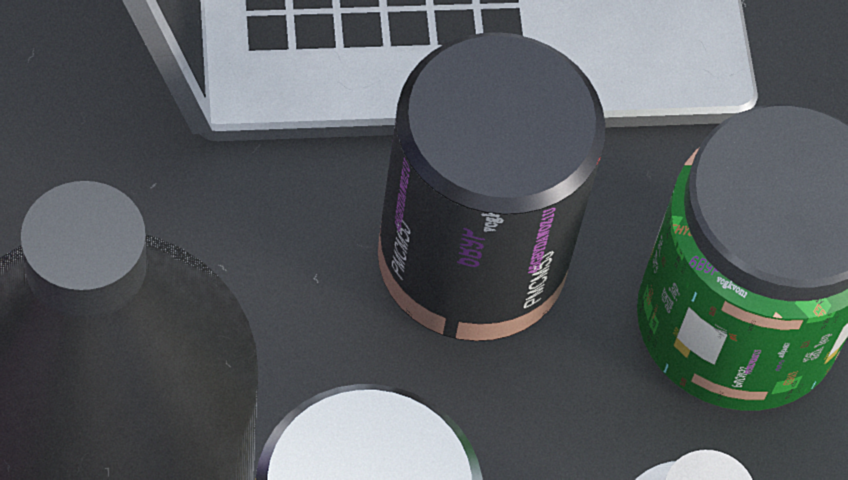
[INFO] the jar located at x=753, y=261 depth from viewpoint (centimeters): 84.0
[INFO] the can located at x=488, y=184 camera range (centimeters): 84.0
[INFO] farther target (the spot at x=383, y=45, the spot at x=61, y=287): spot at x=383, y=45
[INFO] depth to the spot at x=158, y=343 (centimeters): 62.1
